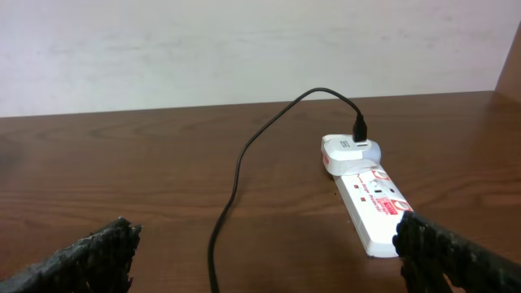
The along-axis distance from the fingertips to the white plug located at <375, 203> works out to 164 millimetres.
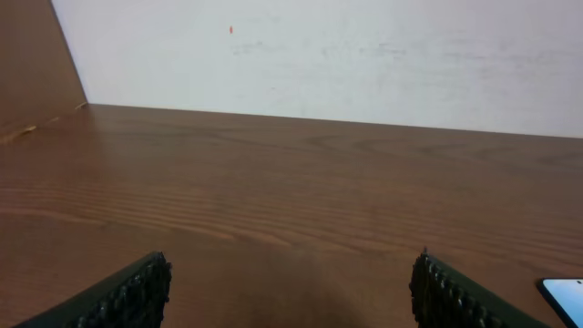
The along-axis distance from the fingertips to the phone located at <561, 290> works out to 123 millimetres.
